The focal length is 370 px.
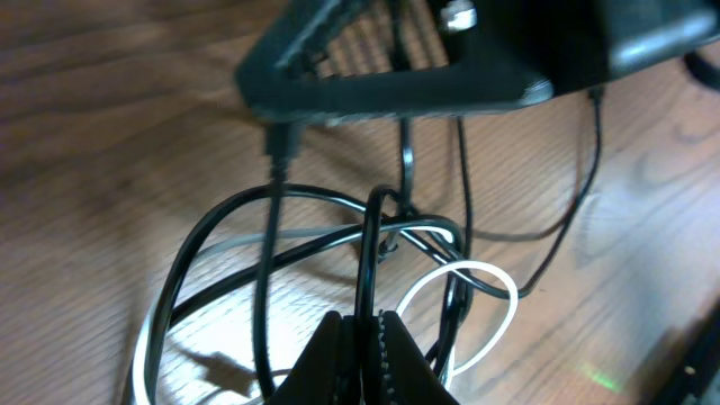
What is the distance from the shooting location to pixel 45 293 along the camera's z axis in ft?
0.466

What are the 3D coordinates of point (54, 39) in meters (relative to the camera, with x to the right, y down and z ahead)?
(-0.120, -0.064, 0.141)

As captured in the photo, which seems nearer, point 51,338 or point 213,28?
point 51,338

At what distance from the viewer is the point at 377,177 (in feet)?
0.673

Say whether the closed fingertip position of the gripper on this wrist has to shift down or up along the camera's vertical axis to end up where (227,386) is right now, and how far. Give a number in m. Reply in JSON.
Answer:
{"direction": "down", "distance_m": 0.054}

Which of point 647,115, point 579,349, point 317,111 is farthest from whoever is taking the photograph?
point 647,115

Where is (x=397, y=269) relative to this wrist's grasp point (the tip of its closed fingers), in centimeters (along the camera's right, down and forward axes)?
(2.1, 0.5, 11.7)

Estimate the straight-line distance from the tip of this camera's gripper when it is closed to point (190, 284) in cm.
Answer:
10.4

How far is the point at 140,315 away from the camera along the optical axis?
0.513 feet

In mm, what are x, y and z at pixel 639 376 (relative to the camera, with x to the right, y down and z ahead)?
(250, 157, 326)

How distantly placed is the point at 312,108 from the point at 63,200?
0.389 ft

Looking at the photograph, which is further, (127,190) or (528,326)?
(528,326)

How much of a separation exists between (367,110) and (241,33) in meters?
0.115

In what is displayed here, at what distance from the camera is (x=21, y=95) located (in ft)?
0.451

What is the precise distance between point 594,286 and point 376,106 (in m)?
0.291

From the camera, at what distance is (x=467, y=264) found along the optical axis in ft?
0.687

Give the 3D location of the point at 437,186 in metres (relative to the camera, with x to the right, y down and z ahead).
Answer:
(0.045, -0.010, 0.223)

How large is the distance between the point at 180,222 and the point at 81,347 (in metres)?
0.062

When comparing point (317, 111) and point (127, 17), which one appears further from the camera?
point (127, 17)

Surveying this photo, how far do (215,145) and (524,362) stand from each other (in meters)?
0.250

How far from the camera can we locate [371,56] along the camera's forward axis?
20.1 cm

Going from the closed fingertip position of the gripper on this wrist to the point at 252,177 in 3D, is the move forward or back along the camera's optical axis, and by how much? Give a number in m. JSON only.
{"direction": "forward", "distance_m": 0.080}

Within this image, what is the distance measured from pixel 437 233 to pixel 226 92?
5.07 inches

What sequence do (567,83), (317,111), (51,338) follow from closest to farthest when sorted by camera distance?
(567,83)
(317,111)
(51,338)

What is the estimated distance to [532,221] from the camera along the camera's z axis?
260 mm

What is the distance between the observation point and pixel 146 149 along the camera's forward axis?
0.511 ft

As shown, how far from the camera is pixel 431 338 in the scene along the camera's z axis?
22.4 centimetres
